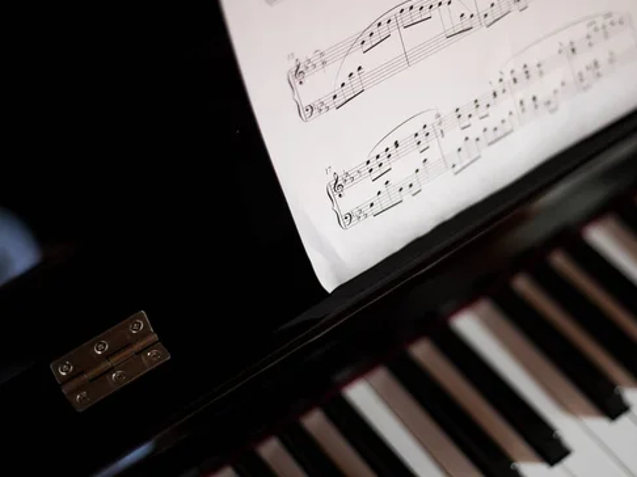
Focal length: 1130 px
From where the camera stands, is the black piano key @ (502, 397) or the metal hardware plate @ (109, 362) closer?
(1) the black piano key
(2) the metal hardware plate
(2) the metal hardware plate
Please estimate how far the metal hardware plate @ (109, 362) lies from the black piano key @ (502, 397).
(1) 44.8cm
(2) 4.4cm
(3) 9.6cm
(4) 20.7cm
(4) 20.7cm
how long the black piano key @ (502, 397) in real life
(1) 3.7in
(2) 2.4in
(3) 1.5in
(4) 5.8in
(1) 3.7in
